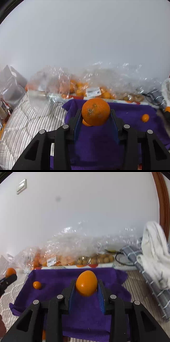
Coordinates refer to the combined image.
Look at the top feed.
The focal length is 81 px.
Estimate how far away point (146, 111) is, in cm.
28.5
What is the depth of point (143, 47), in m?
0.335
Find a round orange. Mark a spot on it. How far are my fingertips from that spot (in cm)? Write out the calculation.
Where the fingertips would meet: at (95, 111), depth ≈ 13.1 cm
Round orange: at (95, 111), depth ≈ 9.9 cm
Ahead = object depth - fingertip depth = 9.9 - 13.1 = -3.2 cm
Right of the fingertips ≈ 0.0 cm
Down from the fingertips ≈ -0.9 cm
Total distance = √(ahead² + right² + down²) = √((-3.2)² + 0.0² + (-0.9)²) = 3.3 cm
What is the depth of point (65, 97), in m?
0.262
